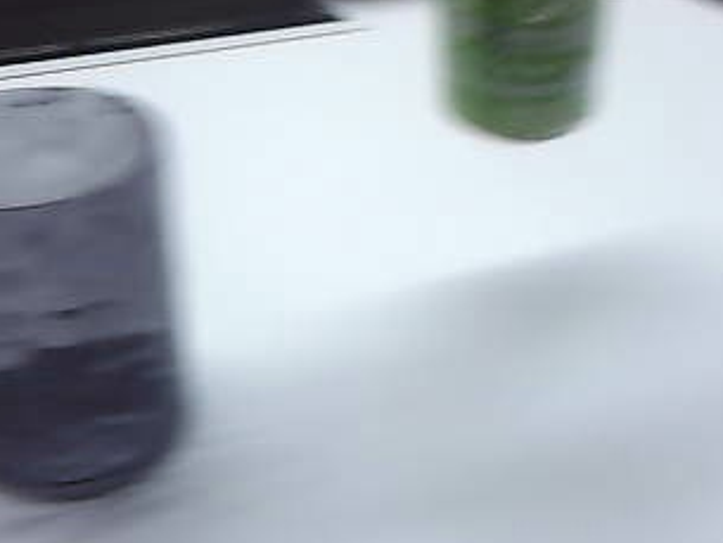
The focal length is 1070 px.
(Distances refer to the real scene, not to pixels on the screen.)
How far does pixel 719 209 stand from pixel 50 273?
11.65 inches

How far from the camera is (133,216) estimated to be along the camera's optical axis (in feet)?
0.923

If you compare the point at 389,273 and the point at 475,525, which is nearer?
the point at 475,525

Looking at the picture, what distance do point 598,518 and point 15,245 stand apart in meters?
0.177

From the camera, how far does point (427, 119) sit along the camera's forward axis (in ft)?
1.733

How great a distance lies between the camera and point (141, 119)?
312 mm

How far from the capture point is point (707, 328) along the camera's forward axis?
38.7 centimetres

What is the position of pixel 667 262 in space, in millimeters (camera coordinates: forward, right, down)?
(423, 119, -4)

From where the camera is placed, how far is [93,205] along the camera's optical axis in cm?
27.0

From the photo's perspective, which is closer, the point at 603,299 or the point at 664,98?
the point at 603,299

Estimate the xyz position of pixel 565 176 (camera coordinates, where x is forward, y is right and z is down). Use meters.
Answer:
(0.482, 0.091, -0.043)

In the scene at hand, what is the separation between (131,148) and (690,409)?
195 mm

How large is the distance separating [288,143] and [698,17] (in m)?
0.294

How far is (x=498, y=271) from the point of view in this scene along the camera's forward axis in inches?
16.38

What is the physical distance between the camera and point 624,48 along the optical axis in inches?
23.95

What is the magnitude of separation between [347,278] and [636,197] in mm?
139

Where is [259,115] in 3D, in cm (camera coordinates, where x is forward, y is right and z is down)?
(53.2, -5.1, -7.8)

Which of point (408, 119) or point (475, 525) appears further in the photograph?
point (408, 119)

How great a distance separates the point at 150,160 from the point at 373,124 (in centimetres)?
25.2

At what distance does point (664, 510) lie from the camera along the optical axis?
31.4 centimetres

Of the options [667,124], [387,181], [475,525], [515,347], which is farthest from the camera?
[667,124]

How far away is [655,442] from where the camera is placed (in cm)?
33.8

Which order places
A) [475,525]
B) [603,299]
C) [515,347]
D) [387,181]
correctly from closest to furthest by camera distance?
[475,525]
[515,347]
[603,299]
[387,181]
